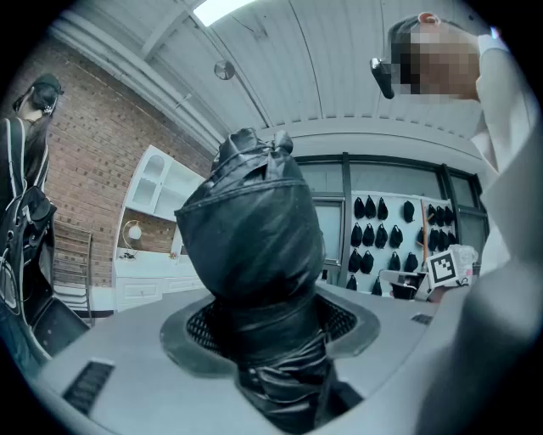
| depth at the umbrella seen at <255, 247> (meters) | 0.07 |
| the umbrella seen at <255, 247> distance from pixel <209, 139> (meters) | 2.18 |
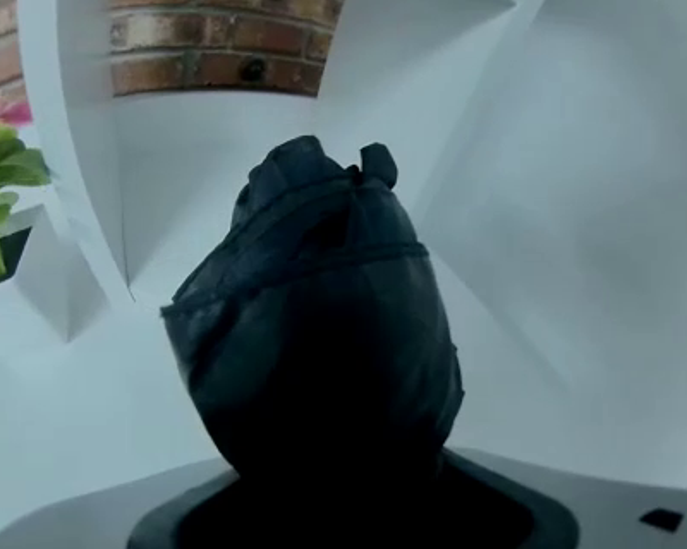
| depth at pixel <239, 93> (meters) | 0.31 |
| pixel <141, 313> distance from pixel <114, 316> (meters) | 0.02 |
